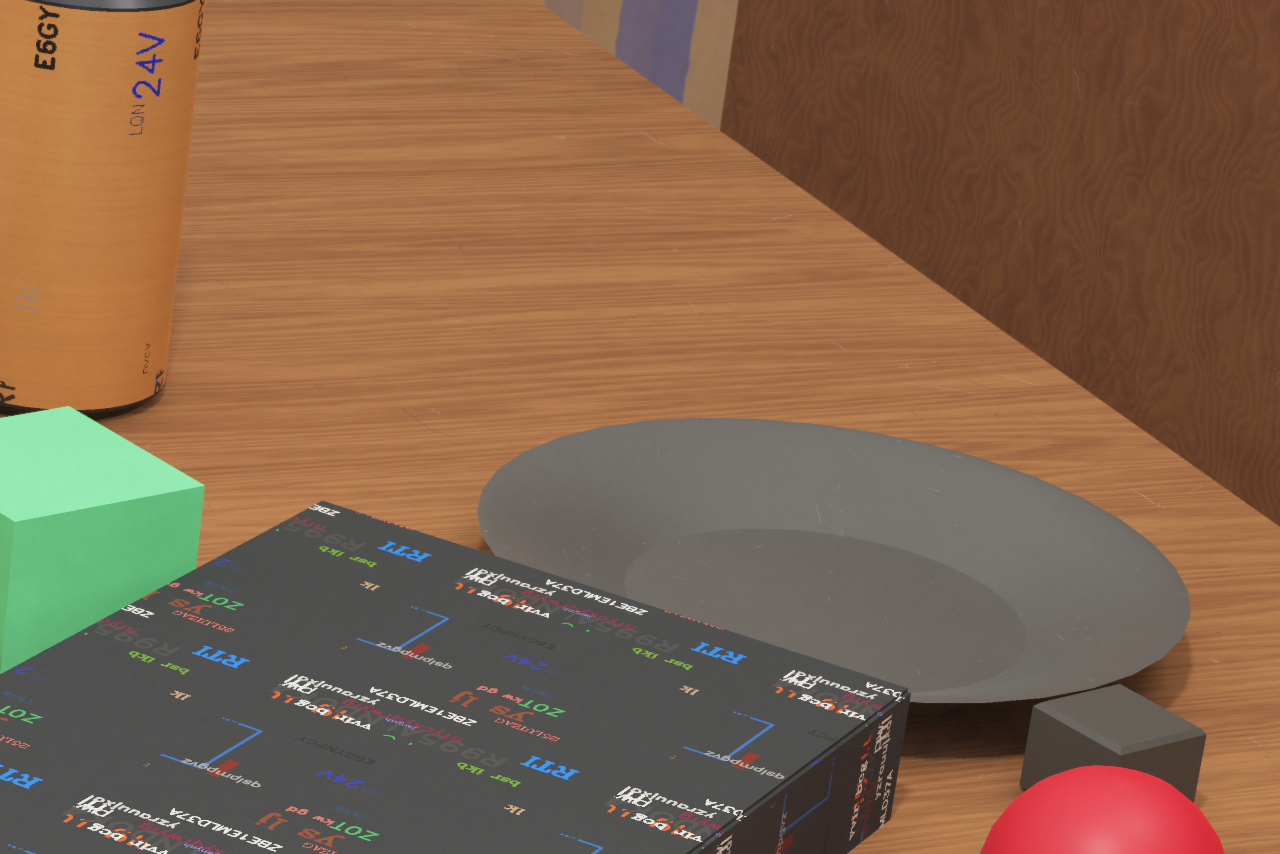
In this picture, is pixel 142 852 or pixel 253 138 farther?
pixel 253 138

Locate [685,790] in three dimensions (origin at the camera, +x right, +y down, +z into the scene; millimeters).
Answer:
(10, 80, 1138)

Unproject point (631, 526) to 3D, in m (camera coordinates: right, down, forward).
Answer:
(-0.002, 0.026, 1.353)

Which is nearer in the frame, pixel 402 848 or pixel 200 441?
pixel 402 848

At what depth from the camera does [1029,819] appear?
111.5 cm

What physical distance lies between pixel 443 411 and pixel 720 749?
0.293 m

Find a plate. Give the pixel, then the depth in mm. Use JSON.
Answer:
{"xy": [848, 552], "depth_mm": 1365}

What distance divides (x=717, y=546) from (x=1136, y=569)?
0.361ft

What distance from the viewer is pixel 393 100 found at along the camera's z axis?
1698 mm

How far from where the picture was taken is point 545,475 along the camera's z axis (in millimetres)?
1352

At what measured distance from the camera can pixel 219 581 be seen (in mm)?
1214

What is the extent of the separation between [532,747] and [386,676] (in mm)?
45

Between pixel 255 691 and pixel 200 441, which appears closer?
pixel 255 691

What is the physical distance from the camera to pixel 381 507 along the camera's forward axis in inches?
53.62

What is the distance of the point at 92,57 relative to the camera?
1.348m

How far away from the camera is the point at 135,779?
110.6 centimetres

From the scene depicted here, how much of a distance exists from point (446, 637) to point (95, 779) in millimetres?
123

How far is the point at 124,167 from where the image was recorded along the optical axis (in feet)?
4.475
